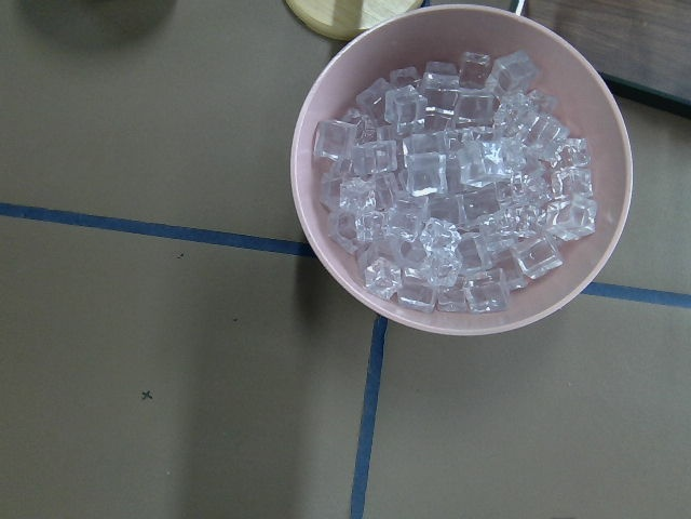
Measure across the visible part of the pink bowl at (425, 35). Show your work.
True size ≈ 20.5 cm
Edges: (292, 170), (632, 170)
Apparent size = 632 - 292 = 340 px
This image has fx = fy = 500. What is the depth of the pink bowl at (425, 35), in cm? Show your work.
Distance from the camera = focal length * true size / apparent size = 500 * 20.5 / 340 = 30.1 cm
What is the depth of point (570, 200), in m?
0.323
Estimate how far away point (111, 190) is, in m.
0.391
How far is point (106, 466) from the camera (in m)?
0.367
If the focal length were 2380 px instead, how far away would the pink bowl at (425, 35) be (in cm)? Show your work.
Distance from the camera = focal length * true size / apparent size = 2380 * 20.5 / 340 = 143.5 cm
